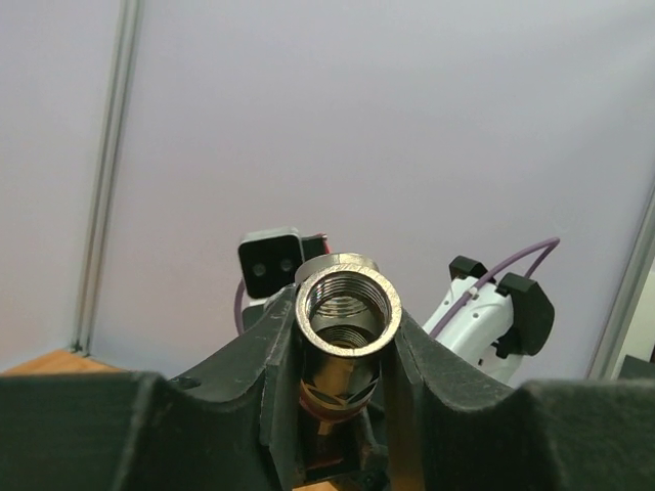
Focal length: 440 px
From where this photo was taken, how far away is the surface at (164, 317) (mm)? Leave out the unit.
956

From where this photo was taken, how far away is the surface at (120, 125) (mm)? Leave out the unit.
927

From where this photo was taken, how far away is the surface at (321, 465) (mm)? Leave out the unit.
188

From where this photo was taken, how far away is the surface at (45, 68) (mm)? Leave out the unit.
763

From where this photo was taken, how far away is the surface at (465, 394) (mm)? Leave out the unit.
71

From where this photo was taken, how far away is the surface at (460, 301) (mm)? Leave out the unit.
432

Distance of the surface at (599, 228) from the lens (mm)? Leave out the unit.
724

